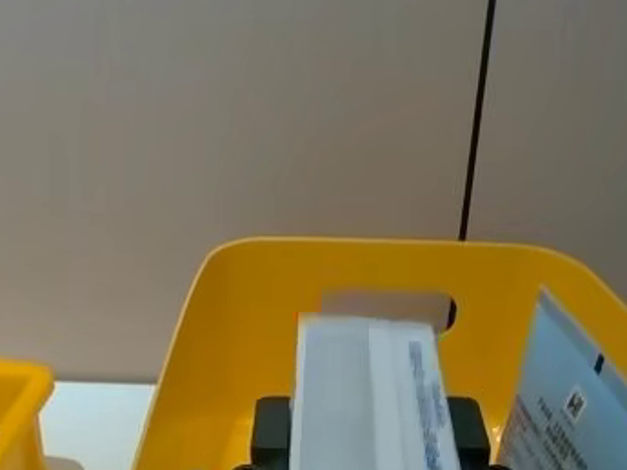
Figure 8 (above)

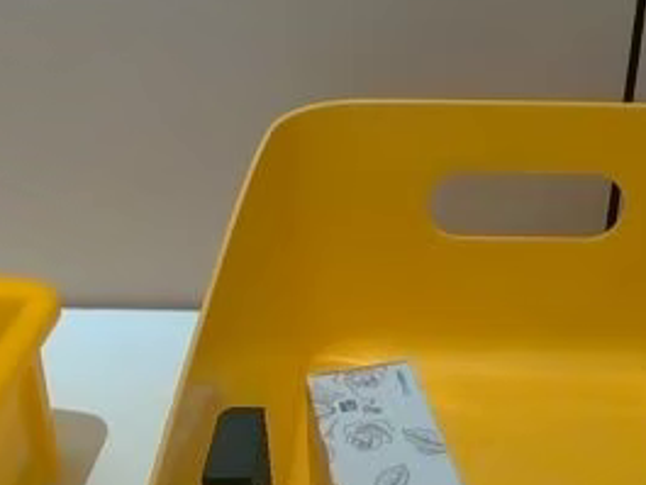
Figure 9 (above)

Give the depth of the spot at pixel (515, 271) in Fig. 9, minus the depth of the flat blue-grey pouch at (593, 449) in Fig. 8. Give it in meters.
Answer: 0.225 m
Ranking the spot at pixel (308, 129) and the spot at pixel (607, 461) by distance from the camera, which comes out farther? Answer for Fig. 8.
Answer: The spot at pixel (308, 129)
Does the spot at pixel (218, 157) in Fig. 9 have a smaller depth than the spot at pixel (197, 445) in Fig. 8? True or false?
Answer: False
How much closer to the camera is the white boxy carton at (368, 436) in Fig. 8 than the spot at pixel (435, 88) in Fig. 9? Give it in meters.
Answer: 0.250 m
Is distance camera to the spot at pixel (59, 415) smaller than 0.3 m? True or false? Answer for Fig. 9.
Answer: False
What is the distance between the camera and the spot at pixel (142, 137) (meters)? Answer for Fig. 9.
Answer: 0.421 m
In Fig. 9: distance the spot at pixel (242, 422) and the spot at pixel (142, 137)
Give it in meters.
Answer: 0.272 m
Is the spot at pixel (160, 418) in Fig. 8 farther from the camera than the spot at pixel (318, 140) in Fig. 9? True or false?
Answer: False
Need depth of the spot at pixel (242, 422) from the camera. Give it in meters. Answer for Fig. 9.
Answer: 0.167 m
